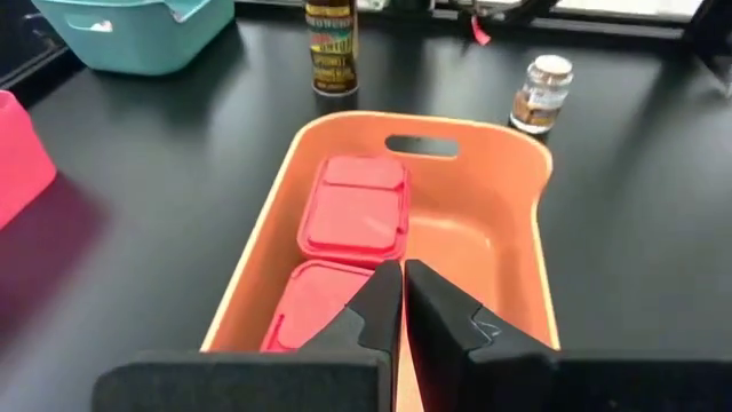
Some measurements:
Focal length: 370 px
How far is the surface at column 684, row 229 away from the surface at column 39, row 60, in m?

0.623 m

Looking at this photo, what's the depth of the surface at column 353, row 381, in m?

0.035 m

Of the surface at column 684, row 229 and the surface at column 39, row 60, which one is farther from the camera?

the surface at column 39, row 60

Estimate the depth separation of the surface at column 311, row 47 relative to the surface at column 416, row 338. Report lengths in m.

0.265 m

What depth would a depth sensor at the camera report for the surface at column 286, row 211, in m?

0.192 m

